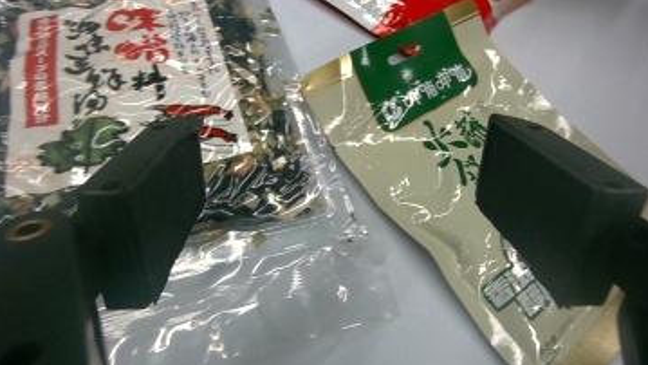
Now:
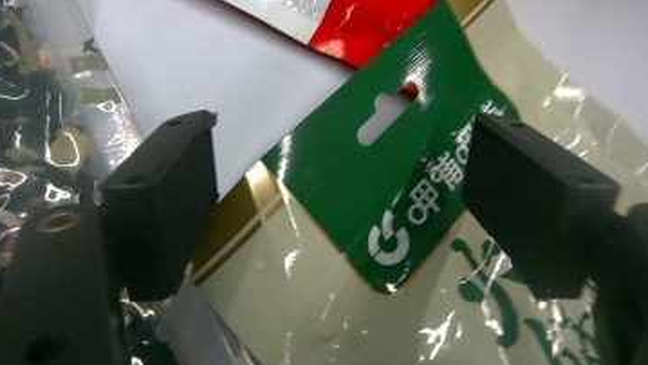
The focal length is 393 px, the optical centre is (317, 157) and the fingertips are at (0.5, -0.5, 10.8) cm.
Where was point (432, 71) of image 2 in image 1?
[429, 41]
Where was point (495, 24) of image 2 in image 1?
[472, 30]
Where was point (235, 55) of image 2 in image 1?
[331, 30]
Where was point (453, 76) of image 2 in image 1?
[441, 47]
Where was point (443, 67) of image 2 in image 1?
[436, 41]
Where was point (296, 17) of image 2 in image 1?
[368, 17]
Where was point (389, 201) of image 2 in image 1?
[396, 92]
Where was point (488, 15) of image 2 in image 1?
[468, 24]
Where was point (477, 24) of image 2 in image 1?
[460, 26]
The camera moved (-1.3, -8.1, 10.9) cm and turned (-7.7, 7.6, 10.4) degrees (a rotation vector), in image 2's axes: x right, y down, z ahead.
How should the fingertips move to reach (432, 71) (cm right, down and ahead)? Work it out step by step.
Same point in image 1: (429, 41)
Lens distortion: small
Corrected for the turn = (429, 41) rotated by (7.7, -7.6, -10.4) degrees = (351, -30)
Disparity in y = -30 - 71 = -101 px
Pixels from centre = -30 - 157 = -187 px
Depth = (focal length * move down - pixels from centre * move ahead) / disparity = (393 * (-8.1) - (-187) * 10.9) / (-101) = (-3183.3 - (-2038.3)) / (-101) = -1145 / (-101) = 11.3 cm
Right of the camera = (x - centre x) * depth / focal length = (432 - 317) * 11.3 / 393 = 3.3 cm
Down from the camera = (y - centre y) * depth / focal length = (71 - 157) * 11.3 / 393 = -2.5 cm
From the fingertips = (right, down, depth) - fingertips = (3.3, -2.5, 11.3) - (0.5, -0.5, 10.8) = (2.8, -2.0, 0.5) cm
Would the fingertips close on that exact spot? maybe
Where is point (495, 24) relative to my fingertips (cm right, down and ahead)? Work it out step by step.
Same point in image 1: (472, 30)
Lens distortion: small
Corrected for the turn = (472, 30) rotated by (7.7, -7.6, -10.4) degrees = (391, -47)
Disparity in x = 391 - 495 = -104 px
Pixels from centre = 391 - 317 = 74 px
Depth = (focal length * move right - pixels from centre * move ahead) / disparity = (393 * (-1.3) - 74 * 10.9) / (-104) = (-510.9 - 806.6) / (-104) = -1317.5 / (-104) = 12.7 cm
Right of the camera = (x - centre x) * depth / focal length = (495 - 317) * 12.7 / 393 = 5.8 cm
Down from the camera = (y - centre y) * depth / focal length = (24 - 157) * 12.7 / 393 = -4.3 cm
From the fingertips = (right, down, depth) - fingertips = (5.8, -4.3, 12.7) - (0.5, -0.5, 10.8) = (5.3, -3.8, 1.9) cm
Would the fingertips close on that exact spot? no
